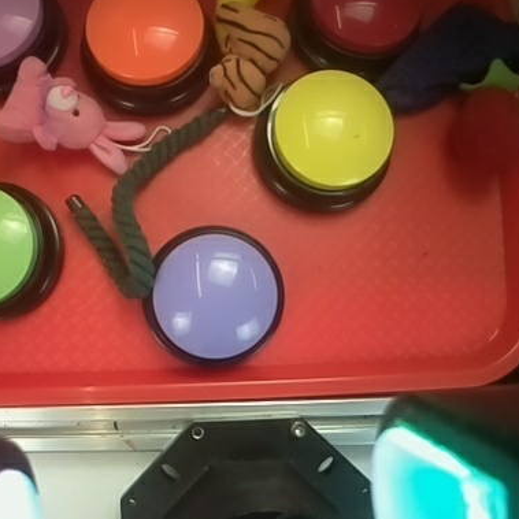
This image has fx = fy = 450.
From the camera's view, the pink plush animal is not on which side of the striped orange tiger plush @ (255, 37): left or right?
right
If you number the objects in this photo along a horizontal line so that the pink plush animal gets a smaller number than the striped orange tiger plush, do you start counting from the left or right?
left
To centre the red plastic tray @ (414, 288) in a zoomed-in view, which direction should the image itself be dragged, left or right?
left
